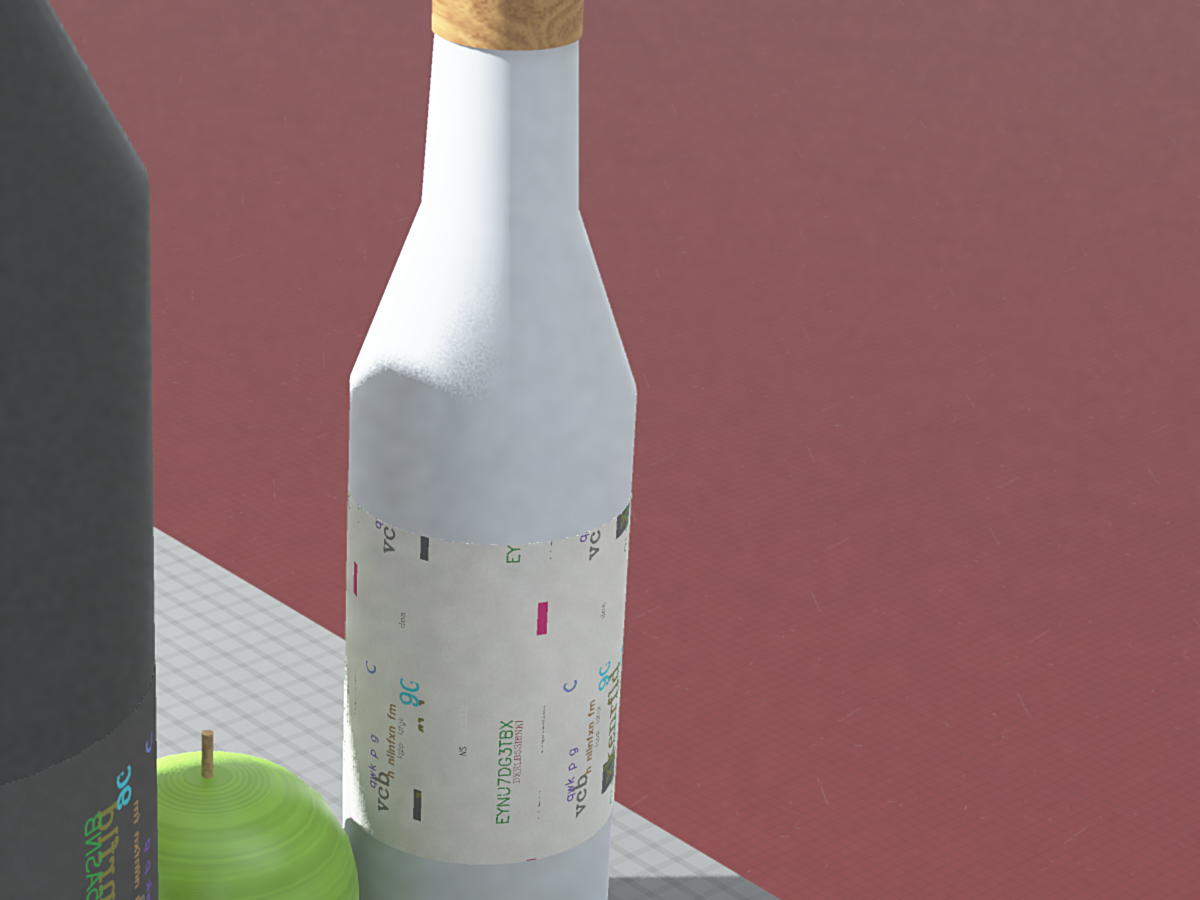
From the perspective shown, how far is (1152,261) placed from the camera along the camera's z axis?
3894 millimetres

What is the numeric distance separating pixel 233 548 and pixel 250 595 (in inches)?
83.43

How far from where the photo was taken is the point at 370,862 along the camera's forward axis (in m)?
0.64

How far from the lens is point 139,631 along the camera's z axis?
438 mm

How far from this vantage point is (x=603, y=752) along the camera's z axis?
63.3cm

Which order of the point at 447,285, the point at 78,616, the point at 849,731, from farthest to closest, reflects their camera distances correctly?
the point at 849,731 > the point at 447,285 > the point at 78,616

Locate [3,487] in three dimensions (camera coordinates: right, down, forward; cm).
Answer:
(-8.1, 0.5, 40.0)

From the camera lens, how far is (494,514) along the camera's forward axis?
0.59 m

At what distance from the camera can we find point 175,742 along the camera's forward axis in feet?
2.46

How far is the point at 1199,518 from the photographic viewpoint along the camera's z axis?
3.12 metres

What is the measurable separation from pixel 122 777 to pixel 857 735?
2.22 meters

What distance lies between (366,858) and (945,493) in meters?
2.54

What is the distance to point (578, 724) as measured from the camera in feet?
2.04

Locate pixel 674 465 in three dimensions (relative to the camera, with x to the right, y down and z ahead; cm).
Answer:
(8.1, 1.7, 318.0)

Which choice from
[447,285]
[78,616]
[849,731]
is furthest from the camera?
[849,731]

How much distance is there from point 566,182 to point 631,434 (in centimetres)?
5.7

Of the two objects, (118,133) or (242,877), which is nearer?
(118,133)

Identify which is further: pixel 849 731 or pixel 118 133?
pixel 849 731

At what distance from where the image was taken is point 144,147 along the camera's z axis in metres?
4.14

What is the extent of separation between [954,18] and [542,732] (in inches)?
178.77

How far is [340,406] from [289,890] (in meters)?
2.70

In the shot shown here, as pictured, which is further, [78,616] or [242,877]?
[242,877]

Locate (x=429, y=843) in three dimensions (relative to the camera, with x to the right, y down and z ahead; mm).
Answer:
(-36, 84, 624)
